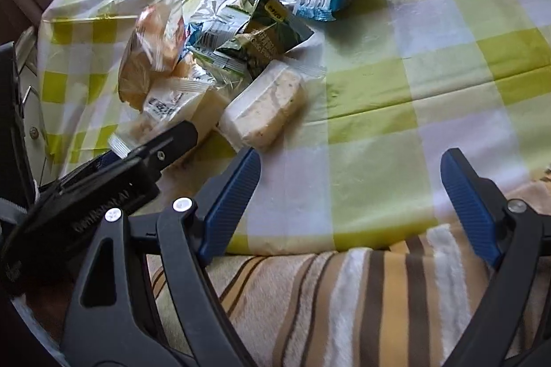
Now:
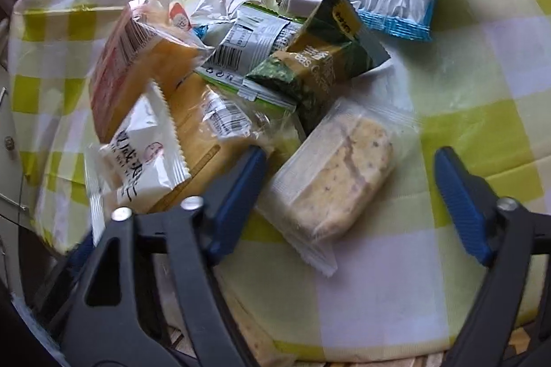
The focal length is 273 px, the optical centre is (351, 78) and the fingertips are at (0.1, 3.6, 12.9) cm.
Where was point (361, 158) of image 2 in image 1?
[280, 94]
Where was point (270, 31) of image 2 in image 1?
[238, 24]
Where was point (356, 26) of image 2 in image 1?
[285, 13]
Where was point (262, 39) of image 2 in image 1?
[231, 28]
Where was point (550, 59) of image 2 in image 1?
[444, 27]
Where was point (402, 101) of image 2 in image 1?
[319, 61]
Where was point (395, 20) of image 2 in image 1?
[318, 9]
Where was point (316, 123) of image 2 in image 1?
[257, 75]
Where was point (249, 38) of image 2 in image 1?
[223, 28]
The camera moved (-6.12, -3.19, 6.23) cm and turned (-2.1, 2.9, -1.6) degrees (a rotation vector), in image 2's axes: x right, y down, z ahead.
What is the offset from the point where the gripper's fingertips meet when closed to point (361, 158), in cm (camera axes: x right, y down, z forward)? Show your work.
Match in image 1: (280, 94)
Lens distortion: small
Without the rotation = (280, 94) rotated by (2.1, -2.9, 1.6) degrees = (265, 82)
Shift in x = 265 − 361 = -96 px
Pixels from centre = 265 − 351 = -86 px
Depth = (focal length × move right − pixels from centre × move ahead) ÷ shift = (273 × (-6.12) − (-86) × 6.23) ÷ (-96) = (-1670.76 − (-535.78)) ÷ (-96) = -1134.98 ÷ (-96) = 11.8 cm
Right of the camera = (x − centre x) × depth ÷ focal length = (361 − 351) × 11.8 ÷ 273 = 0.4 cm
Down from the camera = (y − centre y) × depth ÷ focal length = (158 − 78) × 11.8 ÷ 273 = 3.5 cm
From the fingertips = (right, down, depth) − fingertips = (0.4, 3.5, 11.8) − (0.1, 3.6, 12.9) = (0.3, -0.1, -1.1) cm
Would the fingertips close on that exact spot? yes
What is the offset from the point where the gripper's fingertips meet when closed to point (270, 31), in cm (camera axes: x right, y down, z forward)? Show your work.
Match in image 1: (238, 24)
Lens distortion: too large to triangulate
Estimated depth ≈ 14.7 cm
Right of the camera ≈ -4.5 cm
Down from the camera ≈ -2.6 cm
From the fingertips = (right, down, depth) − fingertips = (-4.5, -2.6, 14.7) − (0.1, 3.6, 12.9) = (-4.6, -6.2, 1.8) cm
Would the fingertips close on that exact spot? no
